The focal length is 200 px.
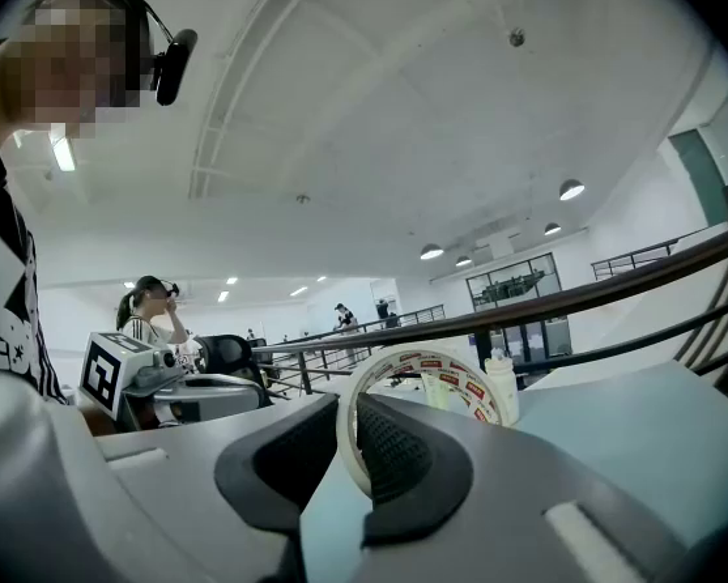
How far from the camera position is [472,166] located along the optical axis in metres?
3.373

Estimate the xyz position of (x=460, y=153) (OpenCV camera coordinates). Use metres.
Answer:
(1.802, -2.509, 3.039)

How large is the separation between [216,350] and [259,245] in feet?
9.859

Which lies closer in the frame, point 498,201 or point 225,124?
point 225,124

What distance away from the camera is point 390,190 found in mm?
3696

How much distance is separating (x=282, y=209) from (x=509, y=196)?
5.554m

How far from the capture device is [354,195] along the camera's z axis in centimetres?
359.4

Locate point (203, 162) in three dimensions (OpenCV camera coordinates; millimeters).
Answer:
(-2017, -1671, 1797)

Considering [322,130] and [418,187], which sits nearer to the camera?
[322,130]

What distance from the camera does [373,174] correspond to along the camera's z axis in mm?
3210

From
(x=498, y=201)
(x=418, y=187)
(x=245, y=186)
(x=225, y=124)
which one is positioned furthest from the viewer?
(x=498, y=201)

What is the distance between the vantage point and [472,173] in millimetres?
3551

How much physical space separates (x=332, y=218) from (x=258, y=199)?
5.015ft

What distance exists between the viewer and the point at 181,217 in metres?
2.165

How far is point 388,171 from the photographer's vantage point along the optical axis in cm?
321.9

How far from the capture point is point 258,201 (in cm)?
287.7

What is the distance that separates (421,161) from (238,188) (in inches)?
121.73

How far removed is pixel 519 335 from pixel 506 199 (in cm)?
522.1

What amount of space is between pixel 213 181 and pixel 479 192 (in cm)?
537.8

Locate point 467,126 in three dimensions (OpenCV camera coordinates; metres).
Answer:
(1.690, -2.623, 2.454)

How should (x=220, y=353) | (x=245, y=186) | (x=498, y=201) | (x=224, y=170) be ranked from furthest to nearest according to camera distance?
(x=498, y=201), (x=245, y=186), (x=224, y=170), (x=220, y=353)

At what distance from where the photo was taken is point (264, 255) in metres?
3.294

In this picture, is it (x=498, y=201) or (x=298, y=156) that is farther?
(x=498, y=201)
